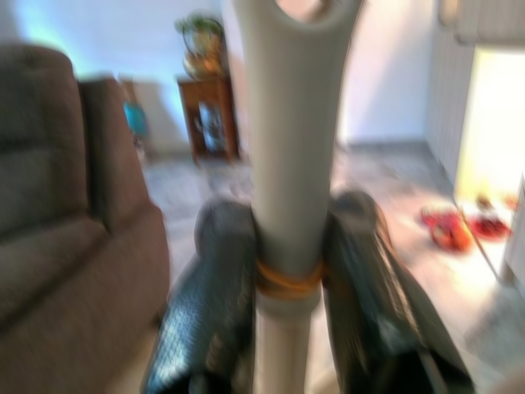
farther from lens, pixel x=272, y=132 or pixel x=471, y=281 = Pixel x=471, y=281
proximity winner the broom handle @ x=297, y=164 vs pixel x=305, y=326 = The broom handle @ x=297, y=164
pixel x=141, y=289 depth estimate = 91.5 cm
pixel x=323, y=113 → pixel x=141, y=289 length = 95.5 cm
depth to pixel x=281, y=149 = 7.2 cm
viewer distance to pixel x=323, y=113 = 7.1 cm
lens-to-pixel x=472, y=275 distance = 119.3 cm
